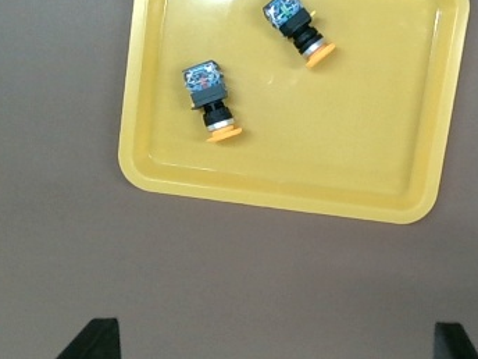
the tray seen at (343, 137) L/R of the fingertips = right
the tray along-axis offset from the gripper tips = 16.7 in
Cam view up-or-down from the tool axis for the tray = up
